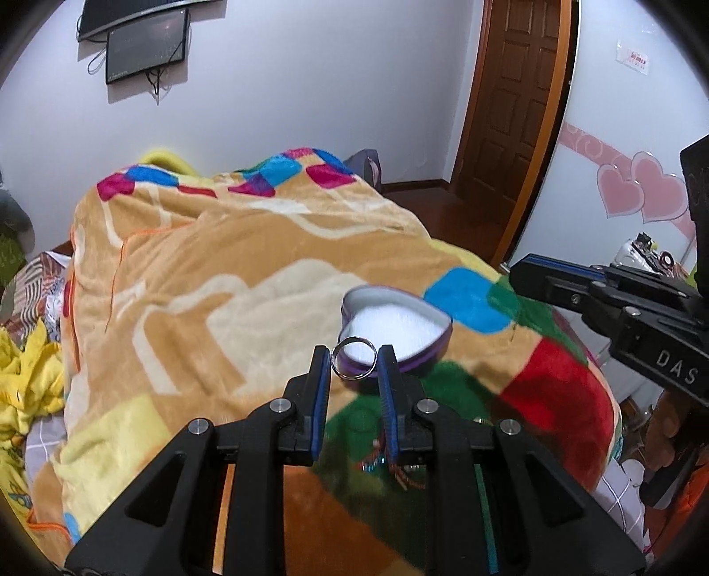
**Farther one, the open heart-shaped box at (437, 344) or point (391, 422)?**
The open heart-shaped box at (437, 344)

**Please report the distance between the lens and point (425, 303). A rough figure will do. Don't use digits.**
Twenty-four centimetres

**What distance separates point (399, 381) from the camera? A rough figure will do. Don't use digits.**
Nine centimetres

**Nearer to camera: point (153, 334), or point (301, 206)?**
Point (153, 334)

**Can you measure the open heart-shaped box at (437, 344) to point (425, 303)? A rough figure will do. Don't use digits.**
Five centimetres

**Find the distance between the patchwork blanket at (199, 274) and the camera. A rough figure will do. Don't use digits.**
Twenty-seven centimetres

